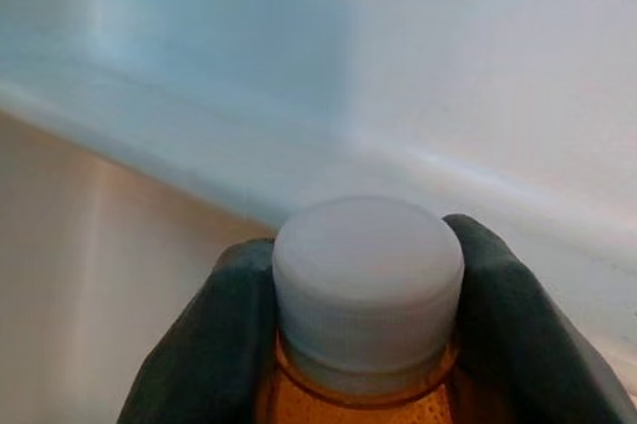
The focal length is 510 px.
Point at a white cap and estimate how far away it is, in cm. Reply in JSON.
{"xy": [368, 267], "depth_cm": 7.0}
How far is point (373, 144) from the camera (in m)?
0.154
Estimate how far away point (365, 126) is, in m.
0.154
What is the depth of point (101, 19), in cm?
17.6
